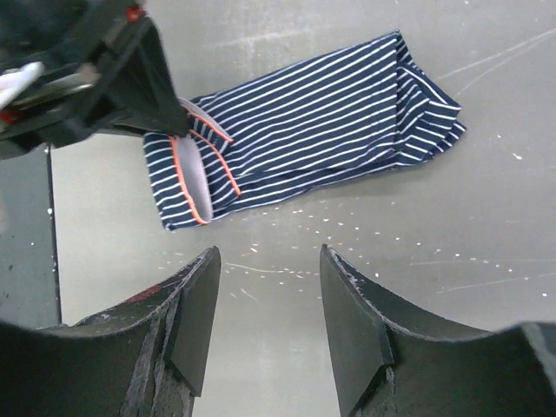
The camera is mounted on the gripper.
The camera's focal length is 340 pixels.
Input: From where the camera stands, is the surface at (x=427, y=359) or the grey worktop located at (x=434, y=261) closer? Reply in plain English.
Output: For the surface at (x=427, y=359) versus the grey worktop located at (x=434, y=261), closer to the camera is the surface at (x=427, y=359).
Input: Need depth of the surface at (x=238, y=293) from the camera. In centimetres, please. Round it. Reply in plain English.
Output: Looking through the camera, the surface at (x=238, y=293) is about 27 centimetres away.
Input: depth of the surface at (x=502, y=211)
In centimetres, please. Round it. Reply in plain English.
Output: From where the picture was taken, the surface at (x=502, y=211) is about 24 centimetres away.
Input: Distance from camera to the surface at (x=173, y=142): does it exceed 10 centimetres?
Output: Yes
Input: Measure the straight-line distance from the surface at (x=173, y=142) to the grey worktop located at (x=434, y=261). In centimetres, please. Round it. Reply in plain English.
Output: A string stretched from the surface at (x=173, y=142) to the grey worktop located at (x=434, y=261) would measure 21 centimetres.
Input: Estimate the distance between the camera and the surface at (x=269, y=111). In centimetres, please. Round it. Reply in plain English.
Output: Seen from the camera, the surface at (x=269, y=111) lies at a depth of 25 centimetres.
Input: From where this photo was taken, how far away is the surface at (x=544, y=135)? In centimetres, please. Round it. Reply in plain English.
Output: In this image, the depth of the surface at (x=544, y=135) is roughly 23 centimetres.
Input: What is the depth value of the surface at (x=420, y=102)? In centimetres, please. Round it. Reply in plain English.
Output: The distance between the lens and the surface at (x=420, y=102) is 23 centimetres.
